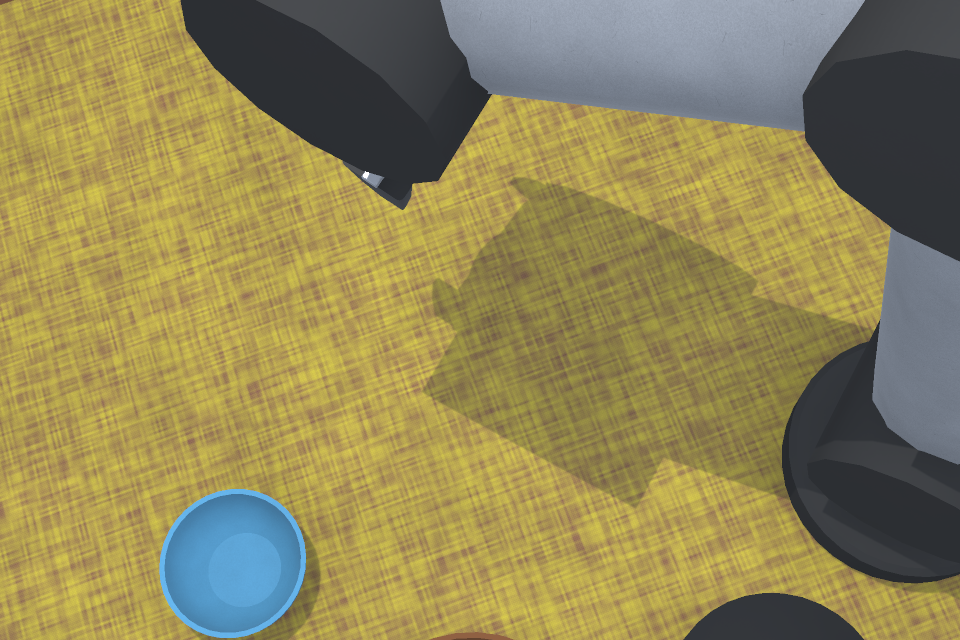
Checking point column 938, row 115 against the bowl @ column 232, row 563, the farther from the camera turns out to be the bowl @ column 232, row 563.
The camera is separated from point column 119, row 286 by 860mm.
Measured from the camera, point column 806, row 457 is 761mm away.
